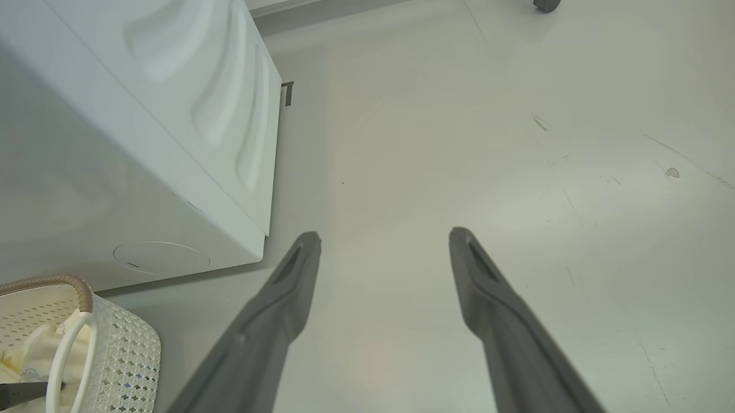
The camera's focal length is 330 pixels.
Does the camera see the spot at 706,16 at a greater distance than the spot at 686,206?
Yes
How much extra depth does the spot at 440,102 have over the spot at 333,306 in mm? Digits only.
148
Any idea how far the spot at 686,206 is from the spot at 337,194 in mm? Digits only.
482
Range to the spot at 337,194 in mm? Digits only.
518
